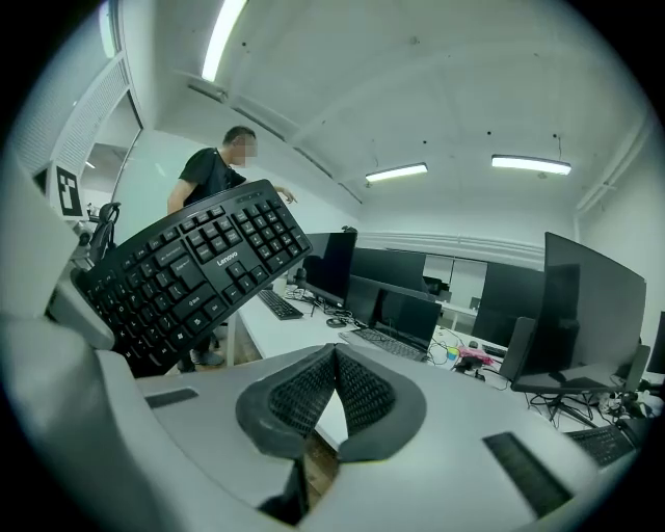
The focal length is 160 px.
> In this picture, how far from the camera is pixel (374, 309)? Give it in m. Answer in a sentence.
Along the camera's viewing axis, pixel (374, 309) is 0.778 m out.
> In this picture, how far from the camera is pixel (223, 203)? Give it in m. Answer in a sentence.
Along the camera's viewing axis, pixel (223, 203) is 0.169 m out.
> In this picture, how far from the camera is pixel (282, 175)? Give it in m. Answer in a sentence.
Along the camera's viewing axis, pixel (282, 175) is 2.810 m out.
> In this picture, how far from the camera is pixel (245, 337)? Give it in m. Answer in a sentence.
Along the camera's viewing axis, pixel (245, 337) is 1.628 m out.
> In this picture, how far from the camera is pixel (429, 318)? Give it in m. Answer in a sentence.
Along the camera's viewing axis, pixel (429, 318) is 0.574 m out.
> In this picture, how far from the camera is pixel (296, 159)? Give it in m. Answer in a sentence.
Along the camera's viewing axis, pixel (296, 159) is 2.984 m out.
